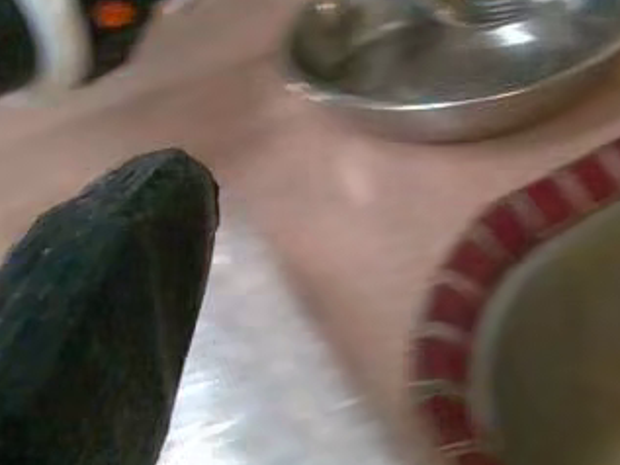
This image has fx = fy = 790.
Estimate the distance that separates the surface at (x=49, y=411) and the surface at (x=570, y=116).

approximately 25.7 cm

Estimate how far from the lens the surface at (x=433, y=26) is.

approximately 36.2 cm

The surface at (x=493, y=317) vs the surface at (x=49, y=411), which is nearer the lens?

the surface at (x=49, y=411)

